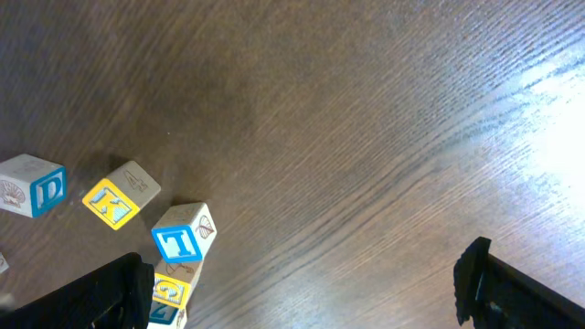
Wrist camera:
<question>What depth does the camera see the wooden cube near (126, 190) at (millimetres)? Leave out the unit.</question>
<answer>196</answer>
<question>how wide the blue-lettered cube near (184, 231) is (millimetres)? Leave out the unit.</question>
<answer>44</answer>
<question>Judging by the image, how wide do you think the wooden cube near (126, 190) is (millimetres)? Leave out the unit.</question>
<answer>29</answer>
